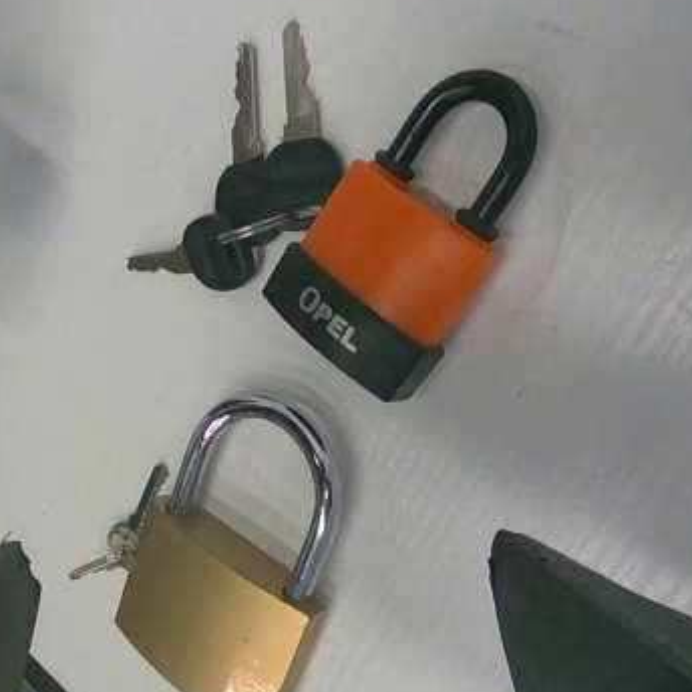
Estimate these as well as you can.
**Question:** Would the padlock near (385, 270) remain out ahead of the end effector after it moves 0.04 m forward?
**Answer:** Yes

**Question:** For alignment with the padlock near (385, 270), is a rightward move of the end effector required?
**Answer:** Yes

